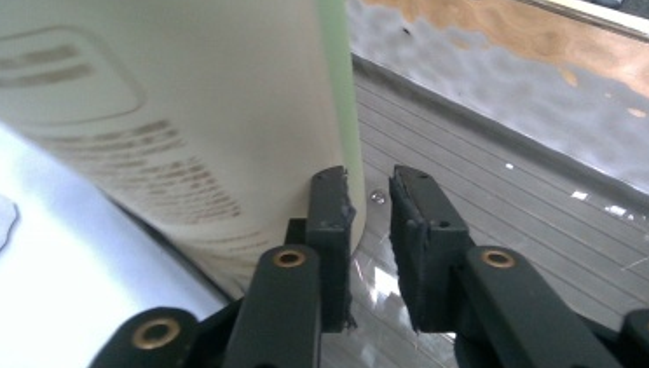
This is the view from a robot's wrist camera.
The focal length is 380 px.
Going straight from the ribbed tray floor near x=526, y=194 to the point at x=590, y=21 covers 8 centimetres.
In the comparison between the green bottle near x=157, y=98 and the ribbed tray floor near x=526, y=194, the closer to the camera is the green bottle.
The depth of the point at x=539, y=86 is 17 centimetres.
The actual distance between the point at x=74, y=67 and the green bottle near x=157, y=98 is close to 1 centimetre.
Between the point at x=391, y=157 and the point at x=74, y=67, the one that comes first in depth is the point at x=74, y=67.
Seen from the camera, the point at x=140, y=103 lies at a depth of 6 centimetres.
